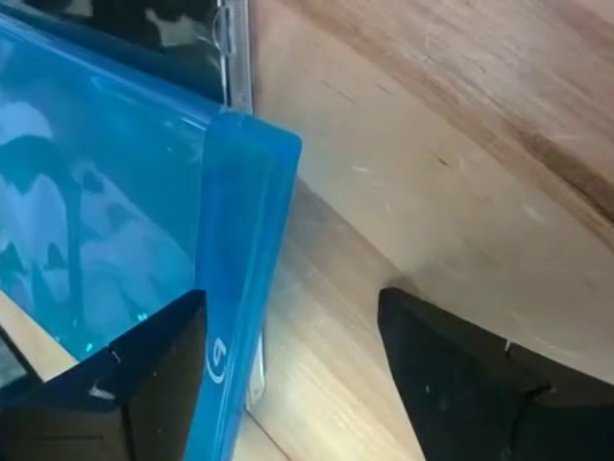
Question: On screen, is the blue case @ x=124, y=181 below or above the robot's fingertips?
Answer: Above.

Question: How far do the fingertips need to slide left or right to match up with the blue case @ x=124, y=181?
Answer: 0.05 m to the left.

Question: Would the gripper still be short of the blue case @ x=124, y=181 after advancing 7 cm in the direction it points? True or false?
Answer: False.

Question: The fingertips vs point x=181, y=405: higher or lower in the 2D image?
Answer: Higher.

